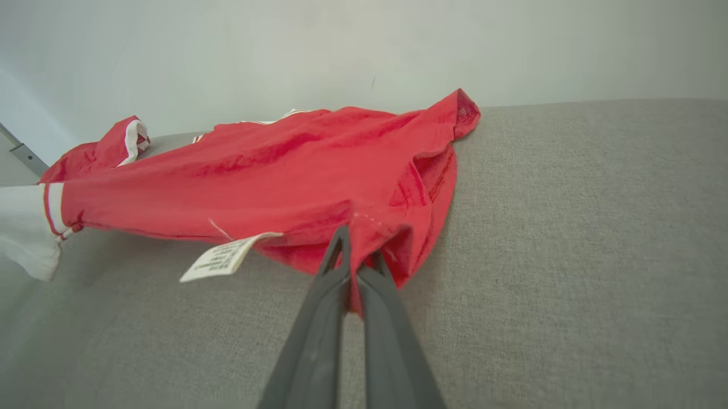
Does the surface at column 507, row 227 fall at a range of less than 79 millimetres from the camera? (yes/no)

no

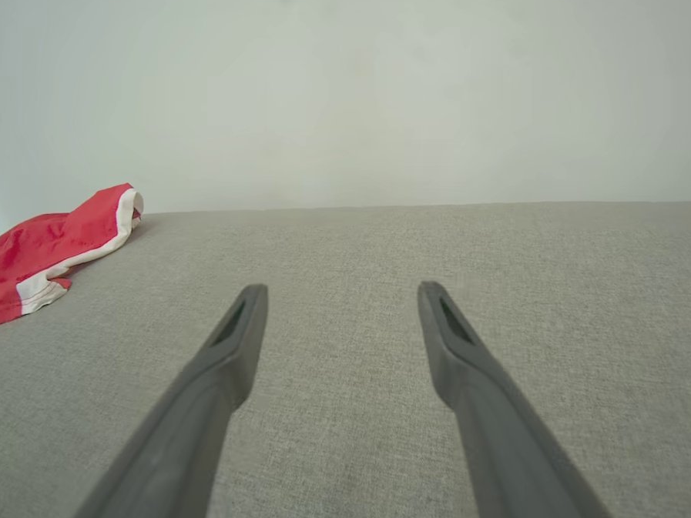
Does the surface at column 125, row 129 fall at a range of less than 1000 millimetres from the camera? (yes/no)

yes

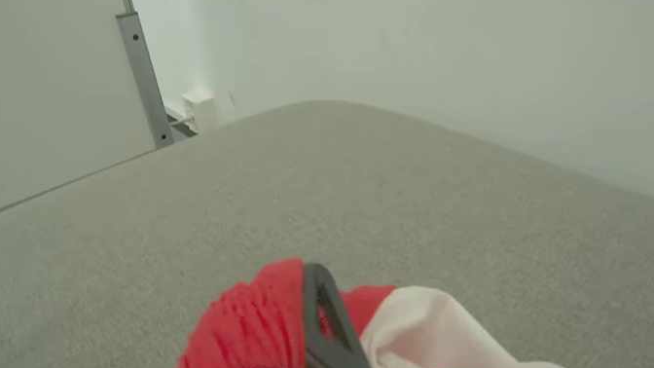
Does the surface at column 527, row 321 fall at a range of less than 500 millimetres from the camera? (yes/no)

yes

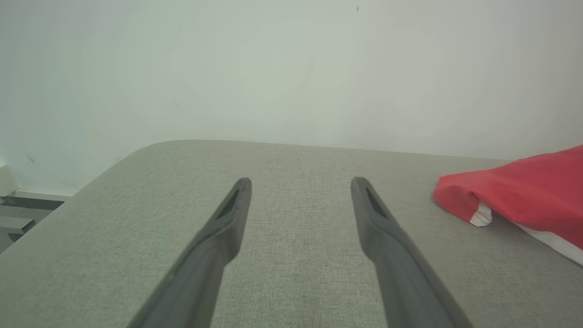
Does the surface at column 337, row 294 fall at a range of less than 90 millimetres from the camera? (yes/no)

no

